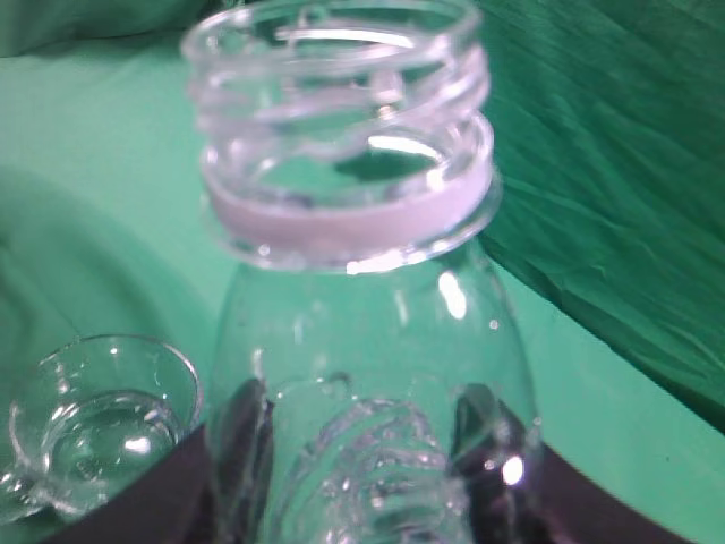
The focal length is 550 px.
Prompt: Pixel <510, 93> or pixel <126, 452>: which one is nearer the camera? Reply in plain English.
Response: That would be pixel <126, 452>.

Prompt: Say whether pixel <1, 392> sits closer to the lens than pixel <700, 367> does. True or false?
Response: True.

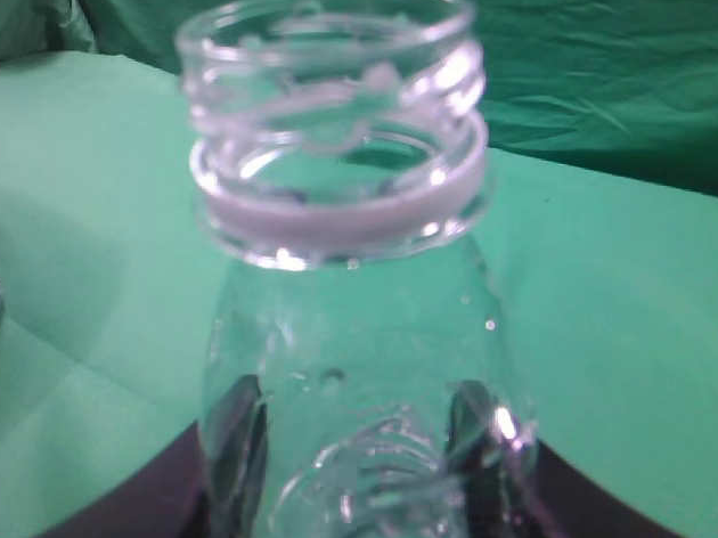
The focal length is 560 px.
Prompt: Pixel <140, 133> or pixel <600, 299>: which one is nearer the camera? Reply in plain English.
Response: That would be pixel <600, 299>.

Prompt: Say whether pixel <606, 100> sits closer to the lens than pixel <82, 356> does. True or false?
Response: False.

